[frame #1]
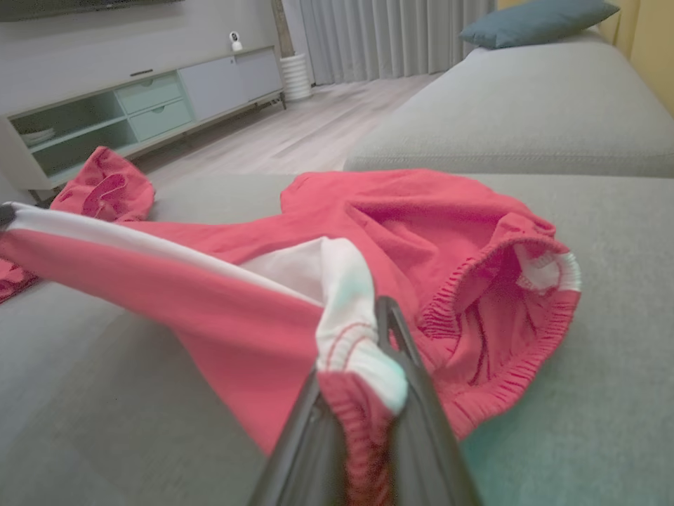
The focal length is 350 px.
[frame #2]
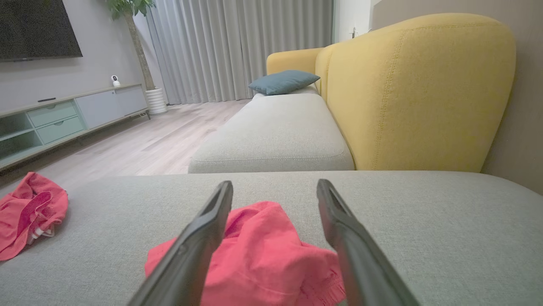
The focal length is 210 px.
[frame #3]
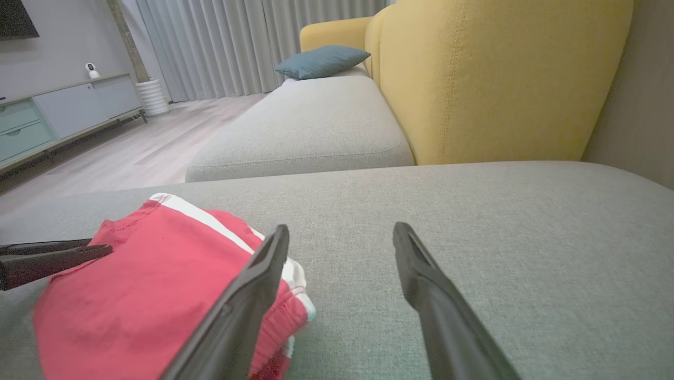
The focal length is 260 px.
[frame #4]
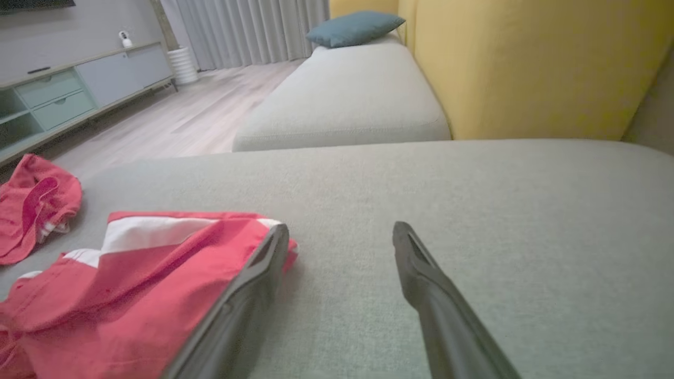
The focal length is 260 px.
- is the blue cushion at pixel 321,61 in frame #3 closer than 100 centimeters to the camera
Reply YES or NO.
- NO
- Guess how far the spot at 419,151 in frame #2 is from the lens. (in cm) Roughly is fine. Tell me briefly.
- Close to 52 centimeters.
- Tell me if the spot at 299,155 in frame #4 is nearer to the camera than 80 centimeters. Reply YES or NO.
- YES
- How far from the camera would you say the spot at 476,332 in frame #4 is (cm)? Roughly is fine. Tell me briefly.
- It's roughly 6 centimeters from the lens.
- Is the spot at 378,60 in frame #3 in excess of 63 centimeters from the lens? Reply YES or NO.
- YES
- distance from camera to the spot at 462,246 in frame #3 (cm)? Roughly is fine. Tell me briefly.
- It's roughly 23 centimeters from the lens.
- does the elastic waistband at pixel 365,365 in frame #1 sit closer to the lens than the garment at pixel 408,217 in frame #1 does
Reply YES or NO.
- YES
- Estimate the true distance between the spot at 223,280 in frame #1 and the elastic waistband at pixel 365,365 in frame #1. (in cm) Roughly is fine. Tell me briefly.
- Just about 10 centimeters.
